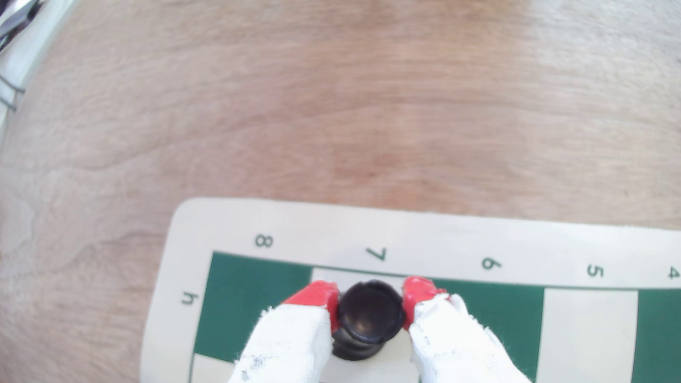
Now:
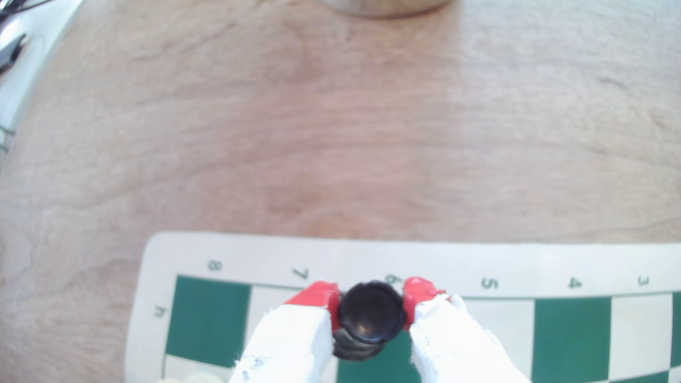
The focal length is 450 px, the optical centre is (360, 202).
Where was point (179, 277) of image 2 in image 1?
[215, 255]
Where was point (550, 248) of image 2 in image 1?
[650, 233]
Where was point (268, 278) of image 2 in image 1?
[332, 258]
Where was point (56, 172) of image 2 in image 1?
[68, 128]
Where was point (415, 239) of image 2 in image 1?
[514, 215]
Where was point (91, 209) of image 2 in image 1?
[107, 169]
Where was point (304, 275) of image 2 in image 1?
[381, 255]
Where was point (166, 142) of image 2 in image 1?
[203, 91]
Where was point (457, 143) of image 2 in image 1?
[554, 109]
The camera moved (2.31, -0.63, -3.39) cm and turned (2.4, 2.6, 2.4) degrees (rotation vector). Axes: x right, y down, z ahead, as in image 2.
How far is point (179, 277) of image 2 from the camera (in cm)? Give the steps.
Match in image 1: (215, 255)
Lens distortion: too large to triangulate
Depth ≈ 18.0 cm
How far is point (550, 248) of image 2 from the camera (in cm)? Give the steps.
Match in image 1: (650, 233)
Lens distortion: too large to triangulate
Depth ≈ 16.7 cm
